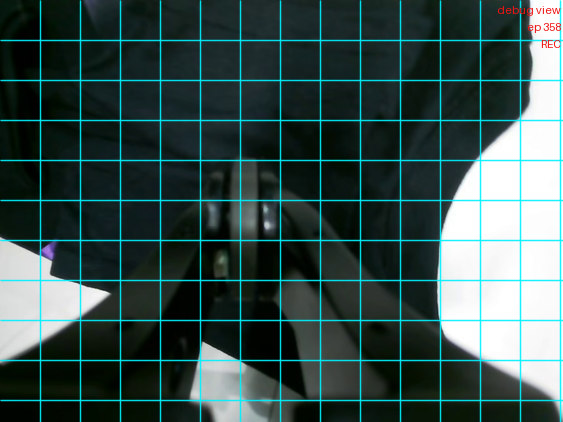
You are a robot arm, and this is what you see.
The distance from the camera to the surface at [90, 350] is 1.9 inches.
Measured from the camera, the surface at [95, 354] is 1.8 inches away.
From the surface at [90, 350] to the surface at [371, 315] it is 1.9 inches.
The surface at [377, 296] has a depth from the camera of 2.6 inches.
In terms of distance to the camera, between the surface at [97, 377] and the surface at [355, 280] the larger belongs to the surface at [355, 280].
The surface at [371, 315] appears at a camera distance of 2.4 inches.
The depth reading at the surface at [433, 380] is 1.9 inches.
